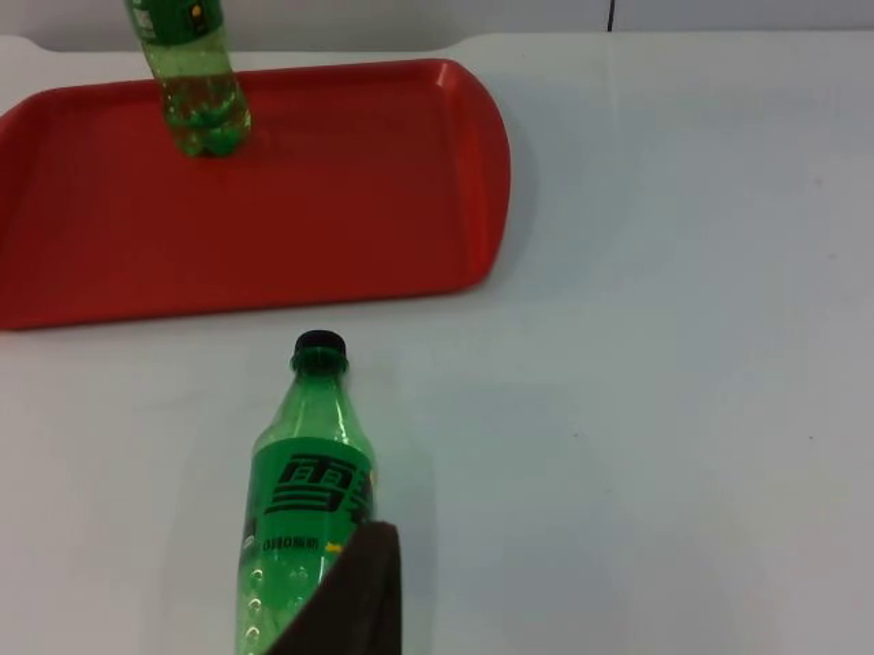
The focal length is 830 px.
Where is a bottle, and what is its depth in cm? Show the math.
Position in the image: (310, 481)
Opposite edges: (248, 488), (372, 503)
Size in pixels = √((372 − 248)² + (503 − 488)²) = 125 px
Physical size ≈ 5.7 cm
Depth = focal length × physical size ÷ size in pixels = 830 × 5.7 ÷ 125 = 37.8 cm
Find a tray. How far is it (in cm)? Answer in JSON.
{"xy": [365, 191], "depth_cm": 59.4}
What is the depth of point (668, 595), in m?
0.398
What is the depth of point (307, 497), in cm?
37.2
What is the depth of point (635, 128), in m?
0.631
